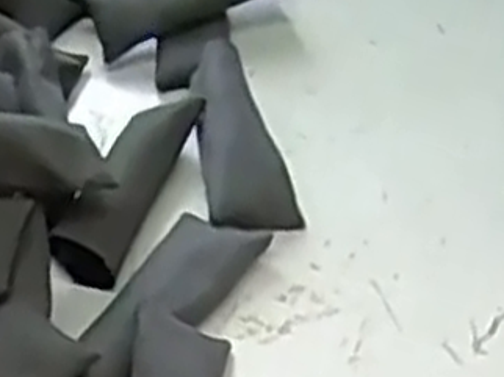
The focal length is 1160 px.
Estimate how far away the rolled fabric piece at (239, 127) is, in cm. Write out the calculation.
Edges: (208, 40), (265, 229)
Real size ≈ 9.1 cm
Size in the image = √((265 - 208)² + (229 - 40)²) = 197 px
Distance from the camera = focal length × real size / size in the image = 1160 × 9.1 / 197 = 53.6 cm
